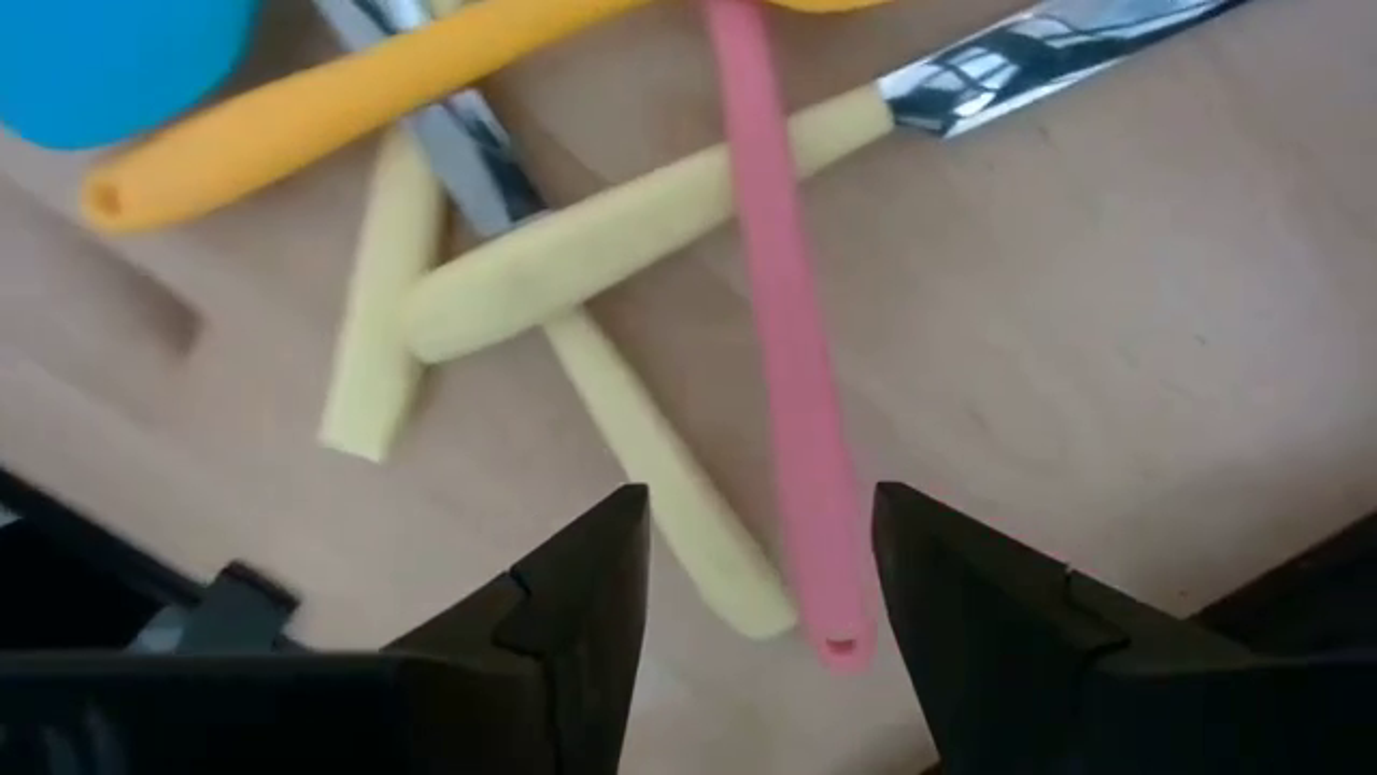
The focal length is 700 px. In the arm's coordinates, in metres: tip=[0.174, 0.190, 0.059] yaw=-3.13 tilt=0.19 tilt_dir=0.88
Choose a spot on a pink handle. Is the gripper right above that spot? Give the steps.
Pink handle: pixel (779, 369)
Spot straight below the gripper: (767, 389)
Gap right in the image ≈ 0.003 m
Gap up in the image ≈ 0.005 m
Image right, in the arm's axes = (cos(yaw), sin(yaw)) = (cos(-3.13), sin(-3.13)) = (-1.000, -0.012)
Image up, in the arm's axes = (-sin(yaw), cos(yaw)) = (0.012, -1.000)
Move = gap right × image right + gap up × image up = 0.003 × (-1.000, -0.012) + 0.005 × (0.012, -1.000) = (-0.003, -0.005) m
Goal = tip + move = (0.174, 0.190) + (-0.003, -0.005) = (0.171, 0.185) m
Length of the move = √((-0.003)² + (-0.005)²) = 0.006 m
Lined up (within 0.02 m)? 0.006 < 0.02, so yes
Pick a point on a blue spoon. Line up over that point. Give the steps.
Blue spoon: pixel (97, 52)
Spot straight below the gripper: (767, 389)
Gap right in the image ≈ -0.128 m
Gap up in the image ≈ 0.061 m
Image right, in the arm's axes = (cos(yaw), sin(yaw)) = (cos(-3.13), sin(-3.13)) = (-1.000, -0.012)
Image up, in the arm's axes = (-sin(yaw), cos(yaw)) = (0.012, -1.000)
Move = gap right × image right + gap up × image up = -0.128 × (-1.000, -0.012) + 0.061 × (0.012, -1.000) = (0.129, -0.059) m
Goal = tip + move = (0.174, 0.190) + (0.129, -0.059) = (0.303, 0.131) m
Length of the move = √(0.129² + (-0.059)²) = 0.142 m
Already lined up (within 0.02 m)? 0.142 ≥ 0.02, so no
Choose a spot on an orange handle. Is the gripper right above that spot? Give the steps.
Orange handle: pixel (323, 97)
Spot straight below the gripper: (767, 389)
Gap right in the image ≈ -0.086 m
Gap up in the image ≈ 0.054 m
Image right, in the arm's axes = (cos(yaw), sin(yaw)) = (cos(-3.13), sin(-3.13)) = (-1.000, -0.012)
Image up, in the arm's axes = (-sin(yaw), cos(yaw)) = (0.012, -1.000)
Move = gap right × image right + gap up × image up = -0.086 × (-1.000, -0.012) + 0.054 × (0.012, -1.000) = (0.087, -0.053) m
Goal = tip + move = (0.174, 0.190) + (0.087, -0.053) = (0.261, 0.137) m
Length of the move = √(0.087² + (-0.053)²) = 0.102 m
Lined up (within 0.02 m)? 0.102 ≥ 0.02, so no
